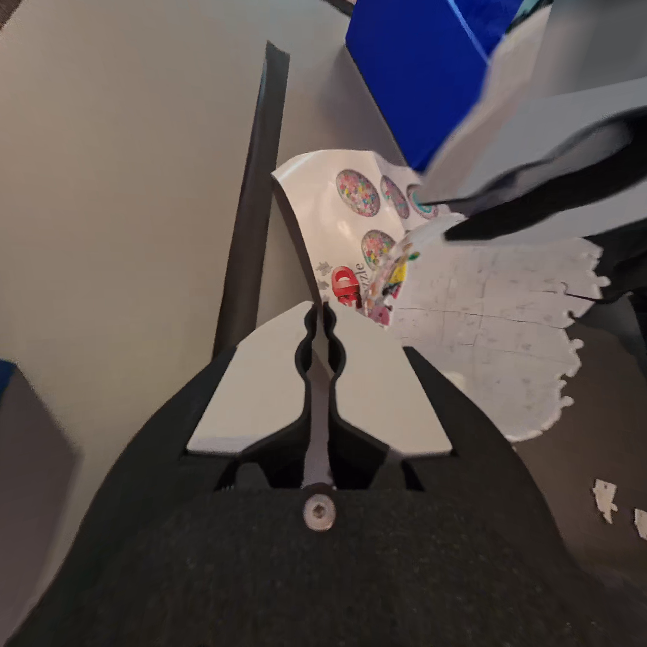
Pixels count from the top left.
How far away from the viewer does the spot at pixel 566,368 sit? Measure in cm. 16.5 centimetres
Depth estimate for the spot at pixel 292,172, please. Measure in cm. 20.9 centimetres
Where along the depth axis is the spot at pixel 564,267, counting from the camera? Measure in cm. 16.4 centimetres
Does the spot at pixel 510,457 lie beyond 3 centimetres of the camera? yes
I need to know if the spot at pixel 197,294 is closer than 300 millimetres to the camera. yes
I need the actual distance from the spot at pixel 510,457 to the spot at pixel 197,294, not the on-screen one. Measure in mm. 174 millimetres
